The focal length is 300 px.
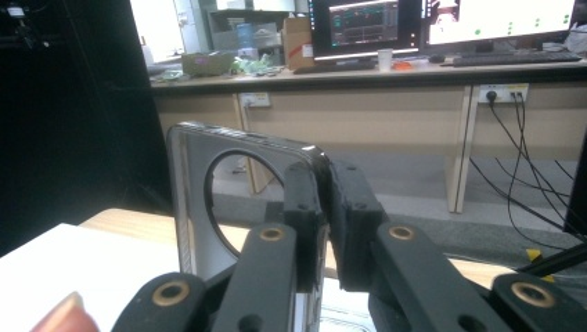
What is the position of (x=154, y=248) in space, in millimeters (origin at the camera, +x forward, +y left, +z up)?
(498, 231, -136)

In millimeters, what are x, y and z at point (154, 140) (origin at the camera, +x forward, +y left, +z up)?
(1441, 668, 125)

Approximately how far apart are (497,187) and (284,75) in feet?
4.566

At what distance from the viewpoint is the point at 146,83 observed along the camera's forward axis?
1335mm

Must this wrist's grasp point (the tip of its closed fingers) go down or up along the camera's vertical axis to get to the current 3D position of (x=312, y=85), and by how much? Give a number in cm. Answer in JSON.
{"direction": "up", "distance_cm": 41.7}

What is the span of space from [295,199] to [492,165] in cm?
221.6

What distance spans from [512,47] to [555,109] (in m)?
0.463

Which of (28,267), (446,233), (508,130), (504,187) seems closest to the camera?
(28,267)

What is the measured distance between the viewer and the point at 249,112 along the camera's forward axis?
177.6 centimetres

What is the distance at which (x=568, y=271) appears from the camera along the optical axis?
3.731ft

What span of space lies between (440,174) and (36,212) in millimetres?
2191

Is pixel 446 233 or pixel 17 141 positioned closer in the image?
pixel 17 141

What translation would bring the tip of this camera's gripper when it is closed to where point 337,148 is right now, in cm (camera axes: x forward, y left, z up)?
(158.6, -23.6, 10.6)

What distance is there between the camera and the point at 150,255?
48.3 centimetres

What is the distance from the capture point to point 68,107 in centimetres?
134.1

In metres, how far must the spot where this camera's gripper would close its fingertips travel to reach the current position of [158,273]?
0.417

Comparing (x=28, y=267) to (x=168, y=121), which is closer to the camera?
(x=28, y=267)

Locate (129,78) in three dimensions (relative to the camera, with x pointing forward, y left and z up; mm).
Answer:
(1340, 735, 395)

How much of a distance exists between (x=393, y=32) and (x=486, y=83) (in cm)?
58.8

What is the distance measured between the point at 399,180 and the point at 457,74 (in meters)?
0.858

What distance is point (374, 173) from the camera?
2127mm

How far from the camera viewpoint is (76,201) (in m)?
1.413

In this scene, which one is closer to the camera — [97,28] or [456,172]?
[97,28]

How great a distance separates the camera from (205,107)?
185.3cm

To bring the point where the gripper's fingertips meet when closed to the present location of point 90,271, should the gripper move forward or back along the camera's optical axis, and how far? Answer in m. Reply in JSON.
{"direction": "forward", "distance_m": 0.346}

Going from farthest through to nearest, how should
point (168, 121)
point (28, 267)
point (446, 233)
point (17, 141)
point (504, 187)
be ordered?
point (168, 121), point (504, 187), point (446, 233), point (17, 141), point (28, 267)

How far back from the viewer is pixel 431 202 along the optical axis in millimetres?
1729
